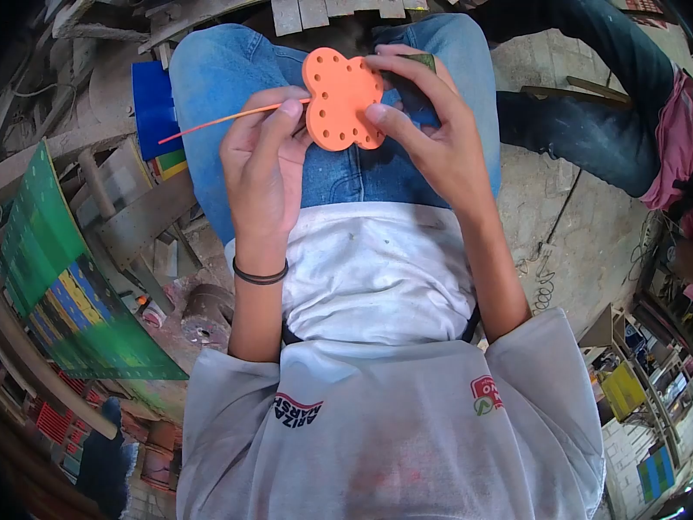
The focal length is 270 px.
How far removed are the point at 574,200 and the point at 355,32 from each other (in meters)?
1.122

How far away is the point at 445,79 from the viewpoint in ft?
0.527

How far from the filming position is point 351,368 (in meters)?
0.250

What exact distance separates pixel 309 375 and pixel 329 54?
29.1cm

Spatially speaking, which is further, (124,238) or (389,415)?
(124,238)

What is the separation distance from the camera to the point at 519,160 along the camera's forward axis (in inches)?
31.03

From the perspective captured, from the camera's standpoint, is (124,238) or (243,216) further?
(124,238)

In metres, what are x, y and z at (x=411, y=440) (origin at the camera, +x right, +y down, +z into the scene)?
(0.044, 0.126, 0.151)

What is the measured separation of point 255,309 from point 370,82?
0.736 ft

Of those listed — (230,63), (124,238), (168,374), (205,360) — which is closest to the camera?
(230,63)

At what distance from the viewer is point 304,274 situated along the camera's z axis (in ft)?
0.888

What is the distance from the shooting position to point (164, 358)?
0.951 ft

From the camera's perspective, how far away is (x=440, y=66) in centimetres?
15.9

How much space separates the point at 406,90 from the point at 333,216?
14.1 centimetres

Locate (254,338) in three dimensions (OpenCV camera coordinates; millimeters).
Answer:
(-99, 83, 265)

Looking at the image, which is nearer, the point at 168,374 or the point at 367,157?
the point at 367,157

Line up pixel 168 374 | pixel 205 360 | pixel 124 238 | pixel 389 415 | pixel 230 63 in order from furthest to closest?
pixel 124 238 → pixel 168 374 → pixel 205 360 → pixel 230 63 → pixel 389 415

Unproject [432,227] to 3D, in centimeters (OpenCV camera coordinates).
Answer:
(9.5, -3.6, 28.4)

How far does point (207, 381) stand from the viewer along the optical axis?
9.92 inches

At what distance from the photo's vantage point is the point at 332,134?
0.522 feet

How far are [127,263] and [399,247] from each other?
45.1 cm

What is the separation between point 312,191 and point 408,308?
15.8 cm

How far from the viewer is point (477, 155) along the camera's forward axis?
0.550ft
